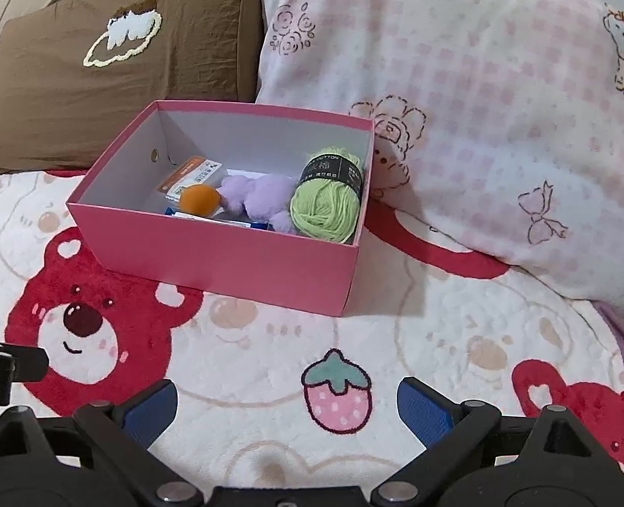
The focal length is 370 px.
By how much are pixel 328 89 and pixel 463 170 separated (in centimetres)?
19.0

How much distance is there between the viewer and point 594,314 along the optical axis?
0.370m

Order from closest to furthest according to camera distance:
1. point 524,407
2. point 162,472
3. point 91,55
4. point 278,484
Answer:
point 162,472
point 278,484
point 524,407
point 91,55

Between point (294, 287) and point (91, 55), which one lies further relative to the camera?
point (91, 55)

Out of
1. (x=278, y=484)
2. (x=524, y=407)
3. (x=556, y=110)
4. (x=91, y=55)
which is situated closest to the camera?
(x=278, y=484)

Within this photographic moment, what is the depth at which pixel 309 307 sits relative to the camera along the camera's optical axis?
36.4cm

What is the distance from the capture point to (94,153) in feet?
1.605

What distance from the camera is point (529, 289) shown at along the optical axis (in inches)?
15.87

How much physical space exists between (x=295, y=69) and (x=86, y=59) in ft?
1.092

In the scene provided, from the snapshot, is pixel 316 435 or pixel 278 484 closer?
pixel 278 484

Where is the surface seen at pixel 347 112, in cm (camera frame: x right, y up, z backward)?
(4.5, 17.4, -44.1)

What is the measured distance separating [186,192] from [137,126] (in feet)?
0.381

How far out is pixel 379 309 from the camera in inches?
14.75

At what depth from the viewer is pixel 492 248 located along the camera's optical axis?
0.424m

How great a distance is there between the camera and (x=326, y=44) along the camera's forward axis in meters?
0.403

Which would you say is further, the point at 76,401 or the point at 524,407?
the point at 524,407

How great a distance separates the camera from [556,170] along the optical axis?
36.3 cm

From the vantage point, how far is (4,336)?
311mm

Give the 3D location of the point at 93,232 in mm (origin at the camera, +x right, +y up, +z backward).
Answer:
(-221, 27, -338)

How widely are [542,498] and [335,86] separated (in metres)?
0.461

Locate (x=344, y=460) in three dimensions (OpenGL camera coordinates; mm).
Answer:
(29, -166, -271)

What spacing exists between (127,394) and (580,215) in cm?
51.6

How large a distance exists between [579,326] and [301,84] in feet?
1.492
